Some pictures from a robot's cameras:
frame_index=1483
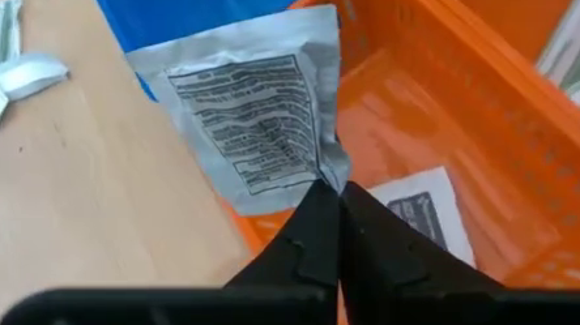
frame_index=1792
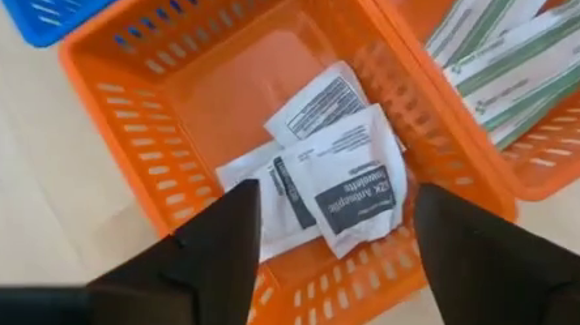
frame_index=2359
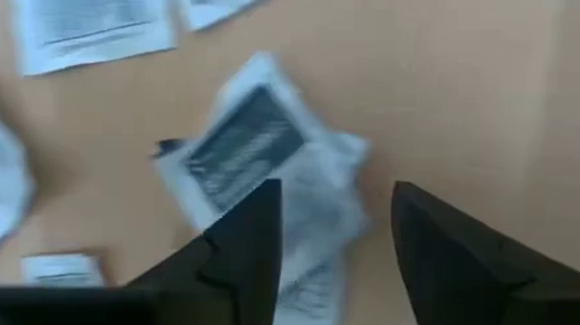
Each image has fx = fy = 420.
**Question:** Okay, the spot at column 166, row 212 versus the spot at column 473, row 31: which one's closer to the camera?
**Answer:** spot at column 473, row 31

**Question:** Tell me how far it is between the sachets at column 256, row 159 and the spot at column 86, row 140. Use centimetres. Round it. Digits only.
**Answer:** 5

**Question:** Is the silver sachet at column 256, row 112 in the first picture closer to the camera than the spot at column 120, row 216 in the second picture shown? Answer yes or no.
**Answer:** Yes

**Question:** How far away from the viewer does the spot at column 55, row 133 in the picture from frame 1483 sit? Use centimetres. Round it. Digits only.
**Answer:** 28

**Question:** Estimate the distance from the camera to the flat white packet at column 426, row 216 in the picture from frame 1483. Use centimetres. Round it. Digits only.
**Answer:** 18

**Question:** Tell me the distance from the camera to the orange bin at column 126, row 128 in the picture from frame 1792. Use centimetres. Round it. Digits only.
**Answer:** 17

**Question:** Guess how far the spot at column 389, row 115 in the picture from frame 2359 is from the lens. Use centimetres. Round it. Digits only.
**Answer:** 11

